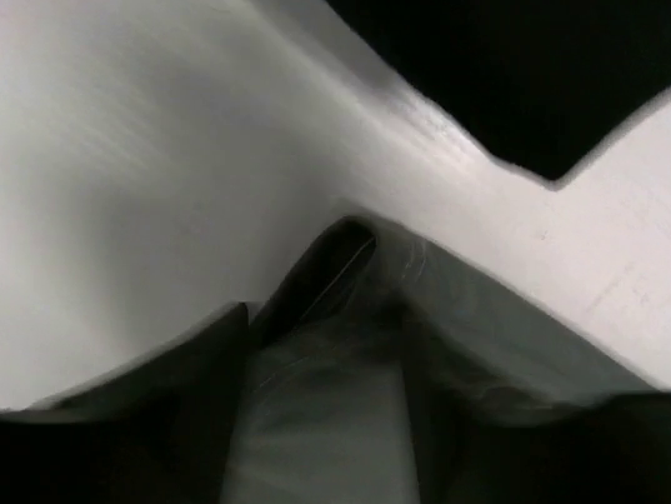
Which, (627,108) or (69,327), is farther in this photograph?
(69,327)

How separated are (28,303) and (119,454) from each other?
4.39 inches

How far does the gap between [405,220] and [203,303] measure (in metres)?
0.068

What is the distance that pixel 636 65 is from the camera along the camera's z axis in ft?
0.216

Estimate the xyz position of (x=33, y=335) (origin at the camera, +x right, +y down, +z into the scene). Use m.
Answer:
(-0.096, 0.027, 0.155)

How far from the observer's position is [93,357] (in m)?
0.160

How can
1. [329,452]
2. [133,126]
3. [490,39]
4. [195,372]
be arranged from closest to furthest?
[490,39]
[195,372]
[133,126]
[329,452]

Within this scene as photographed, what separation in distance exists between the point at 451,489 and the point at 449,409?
0.036 feet

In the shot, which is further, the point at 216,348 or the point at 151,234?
the point at 151,234

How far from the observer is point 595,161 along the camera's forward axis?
0.146 m

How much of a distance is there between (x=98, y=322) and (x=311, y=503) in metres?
0.107

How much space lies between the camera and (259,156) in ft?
0.450

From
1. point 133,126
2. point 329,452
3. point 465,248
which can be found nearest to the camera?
point 133,126

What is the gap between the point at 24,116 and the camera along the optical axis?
0.128 m

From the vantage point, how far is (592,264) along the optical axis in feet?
0.528

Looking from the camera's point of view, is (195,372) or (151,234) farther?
(151,234)

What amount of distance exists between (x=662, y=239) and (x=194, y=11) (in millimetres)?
157

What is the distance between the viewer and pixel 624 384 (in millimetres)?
181

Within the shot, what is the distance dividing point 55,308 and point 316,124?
98 millimetres

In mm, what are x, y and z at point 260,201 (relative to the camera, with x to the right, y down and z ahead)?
(-22, -14, 142)

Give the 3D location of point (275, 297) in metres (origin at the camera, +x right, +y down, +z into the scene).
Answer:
(-0.019, 0.014, 0.154)

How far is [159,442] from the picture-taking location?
0.243 ft

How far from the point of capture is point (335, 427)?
0.573 ft
